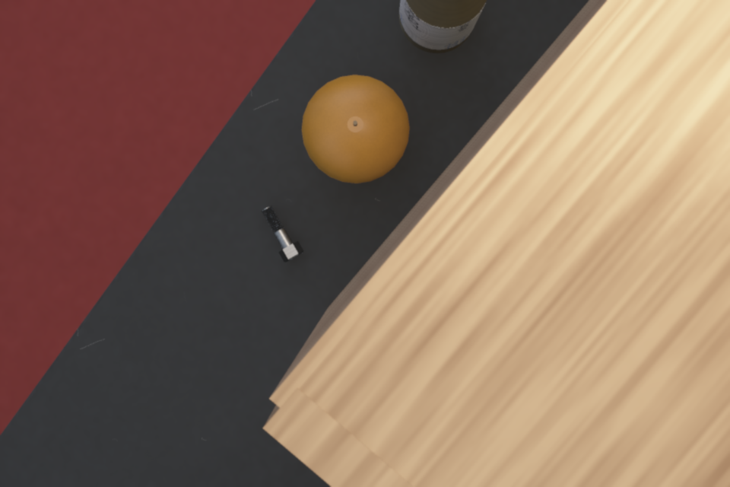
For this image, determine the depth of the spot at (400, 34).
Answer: Approx. 798 mm.
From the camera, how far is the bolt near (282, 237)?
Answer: Approx. 787 mm.
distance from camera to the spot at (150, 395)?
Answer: Approx. 797 mm.
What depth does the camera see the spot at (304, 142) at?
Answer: Approx. 761 mm.
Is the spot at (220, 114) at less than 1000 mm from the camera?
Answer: No.
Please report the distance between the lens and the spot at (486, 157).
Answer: Approx. 307 mm.
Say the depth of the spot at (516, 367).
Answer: Approx. 307 mm.
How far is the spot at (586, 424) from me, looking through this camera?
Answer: Approx. 307 mm.
